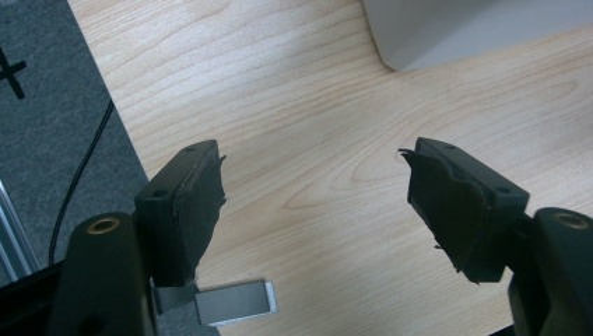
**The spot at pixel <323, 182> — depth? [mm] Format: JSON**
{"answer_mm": 191}

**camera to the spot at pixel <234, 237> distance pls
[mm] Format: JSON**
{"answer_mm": 191}

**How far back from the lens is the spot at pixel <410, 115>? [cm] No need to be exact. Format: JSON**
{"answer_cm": 19}

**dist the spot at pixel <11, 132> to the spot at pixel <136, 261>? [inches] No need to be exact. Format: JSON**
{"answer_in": 46}

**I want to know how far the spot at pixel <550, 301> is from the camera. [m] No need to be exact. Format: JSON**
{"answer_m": 0.06}

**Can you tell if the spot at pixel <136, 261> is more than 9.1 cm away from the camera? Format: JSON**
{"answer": false}

